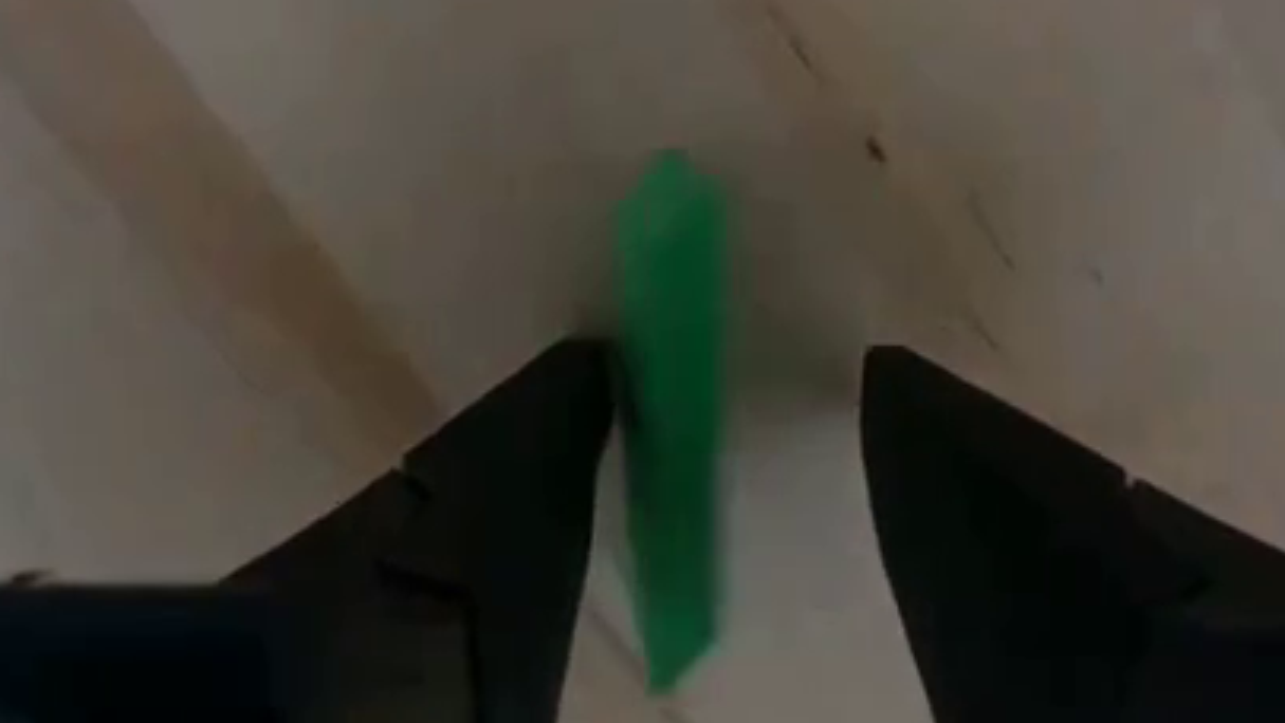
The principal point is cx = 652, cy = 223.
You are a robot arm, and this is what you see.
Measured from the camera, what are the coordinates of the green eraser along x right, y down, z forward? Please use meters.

(0.002, -0.001, 0.097)

